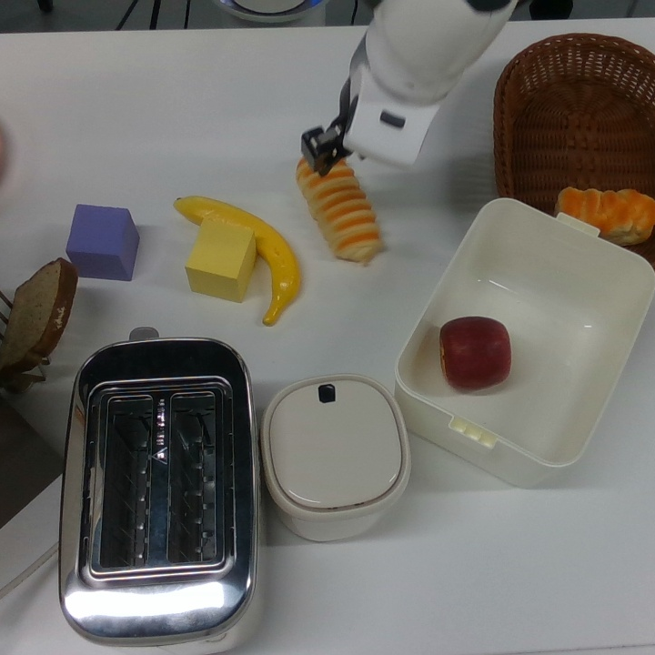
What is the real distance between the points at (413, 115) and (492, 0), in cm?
13.4
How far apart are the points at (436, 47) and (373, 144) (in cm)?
10.4
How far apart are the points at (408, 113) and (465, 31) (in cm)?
10.9
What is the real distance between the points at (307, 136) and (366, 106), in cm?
11.6
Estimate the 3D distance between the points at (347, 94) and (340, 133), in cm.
5.0
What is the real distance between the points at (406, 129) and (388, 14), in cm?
9.9
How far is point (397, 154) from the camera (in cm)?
68.6
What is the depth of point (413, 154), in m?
0.69
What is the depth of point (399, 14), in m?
0.60
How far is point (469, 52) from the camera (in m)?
0.61
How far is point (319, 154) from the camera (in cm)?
78.3
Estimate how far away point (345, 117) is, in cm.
76.0
